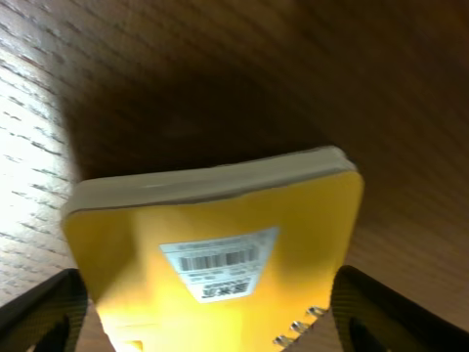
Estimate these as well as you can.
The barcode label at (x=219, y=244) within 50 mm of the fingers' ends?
yep
